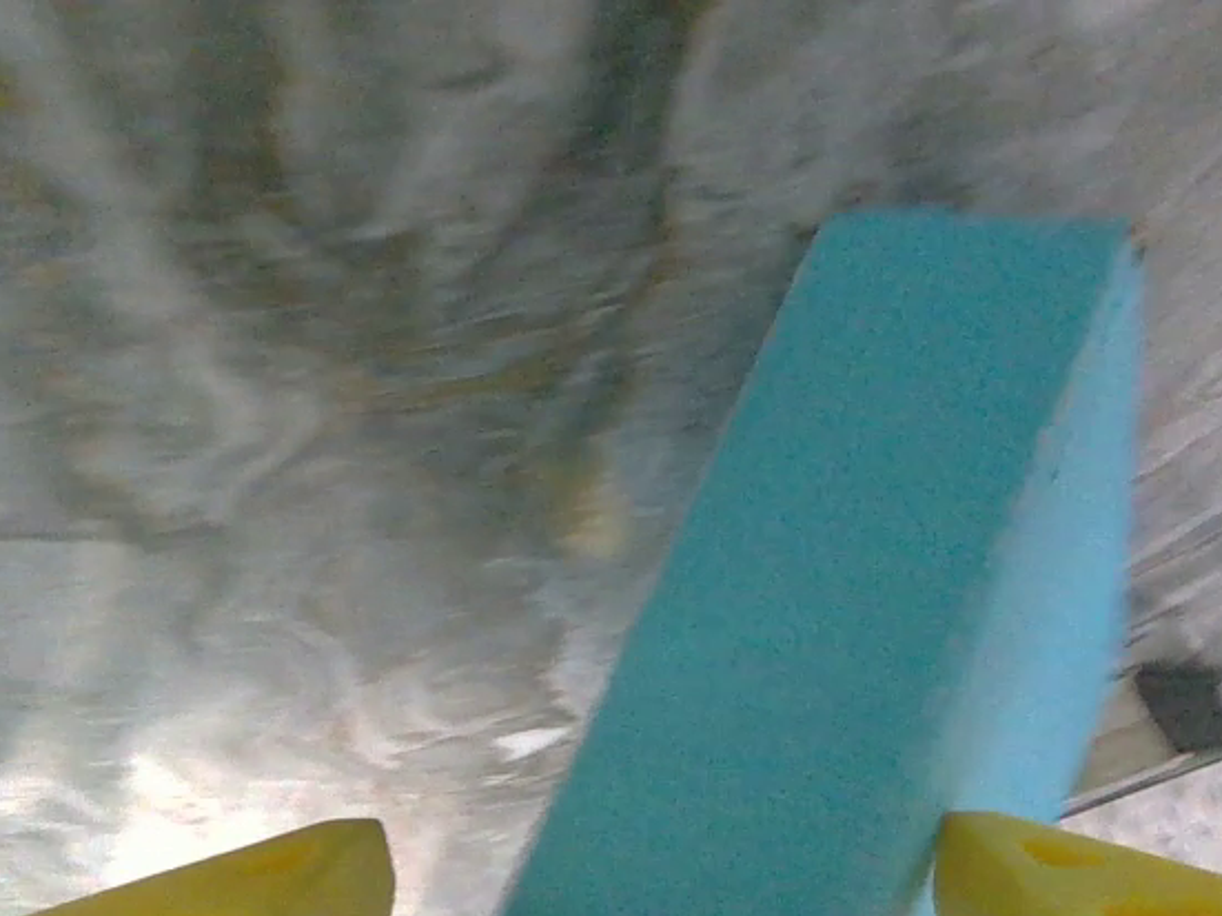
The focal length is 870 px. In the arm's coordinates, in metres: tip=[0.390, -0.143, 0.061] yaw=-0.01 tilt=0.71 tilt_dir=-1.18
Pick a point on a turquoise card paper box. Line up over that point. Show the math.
Turquoise card paper box: at (872, 644)
Going straight down, the gripper lands at: (541, 501)
Gap right in the picture ≈ 0.023 m
Gap up in the picture ≈ 0.027 m (measured parallel to the ground, though from here the point appears below the landing spot)
Picture right, in the arm's axes = (cos(yaw), sin(yaw)) = (cos(-0.01), sin(-0.01)) = (1.000, -0.010)
Picture up, in the arm's axes = (-sin(yaw), cos(yaw)) = (0.010, 1.000)
Move = gap right × picture right + gap up × picture up = 0.023 × (1.000, -0.010) + 0.027 × (0.010, 1.000) = (0.023, 0.027) m
Target = tip + move = (0.390, -0.143) + (0.023, 0.027) = (0.413, -0.116) m
Length of the move = √(0.023² + 0.027²) = 0.035 m
Lined up before moving (within 0.02 m)? 0.035 ≥ 0.02, so no
